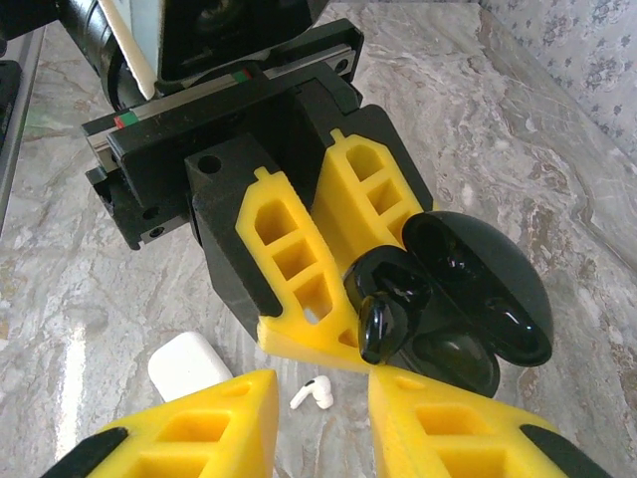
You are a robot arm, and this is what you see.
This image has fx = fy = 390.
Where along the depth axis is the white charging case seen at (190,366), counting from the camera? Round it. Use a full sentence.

The scene depth at the white charging case seen at (190,366) is 27 cm.

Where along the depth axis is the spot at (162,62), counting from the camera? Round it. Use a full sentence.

The scene depth at the spot at (162,62) is 8 cm.

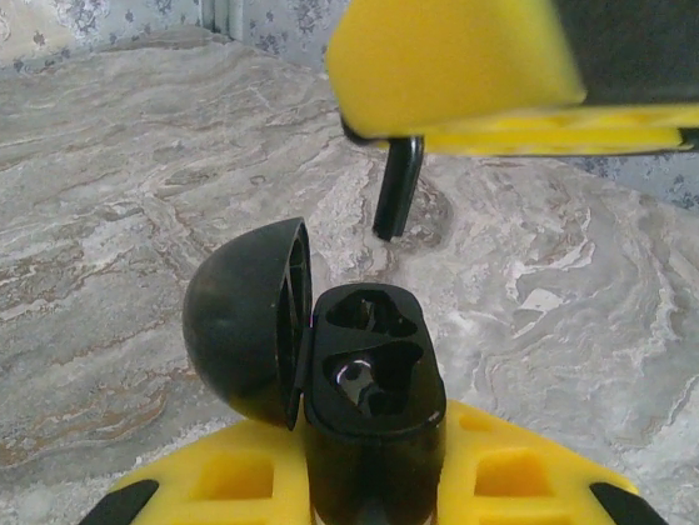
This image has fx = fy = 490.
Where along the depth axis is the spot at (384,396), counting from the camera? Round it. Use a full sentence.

The scene depth at the spot at (384,396) is 7 cm.

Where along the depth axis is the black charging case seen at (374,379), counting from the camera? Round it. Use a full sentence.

The scene depth at the black charging case seen at (374,379) is 8 cm.

